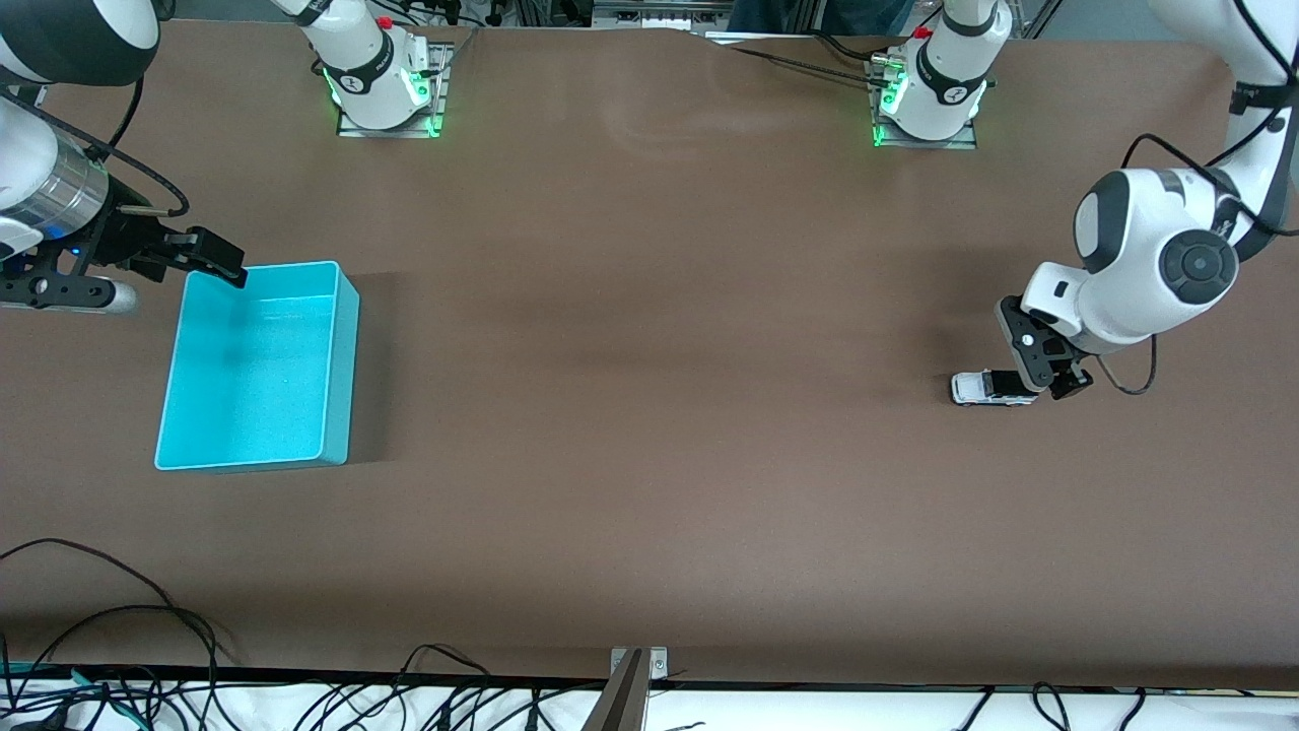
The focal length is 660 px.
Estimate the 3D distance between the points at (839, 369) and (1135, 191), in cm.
50.3
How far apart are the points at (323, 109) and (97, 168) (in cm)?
80.6
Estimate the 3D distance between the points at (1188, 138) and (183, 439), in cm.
183.7
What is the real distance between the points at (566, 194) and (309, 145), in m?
0.499
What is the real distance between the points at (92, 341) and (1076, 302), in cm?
147.5
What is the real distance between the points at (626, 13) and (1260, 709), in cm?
226.0
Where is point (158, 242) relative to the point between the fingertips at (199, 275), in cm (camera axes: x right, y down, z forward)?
3.4, -1.7, -10.6
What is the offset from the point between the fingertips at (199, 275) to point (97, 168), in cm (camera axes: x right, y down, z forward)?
3.7, -6.4, -17.7
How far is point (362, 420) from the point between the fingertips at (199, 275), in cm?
40.0
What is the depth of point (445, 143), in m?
1.241
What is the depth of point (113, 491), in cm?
104.3
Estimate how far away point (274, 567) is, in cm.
100.1
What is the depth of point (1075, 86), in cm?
128.6
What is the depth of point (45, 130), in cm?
50.1
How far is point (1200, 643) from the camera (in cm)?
97.4
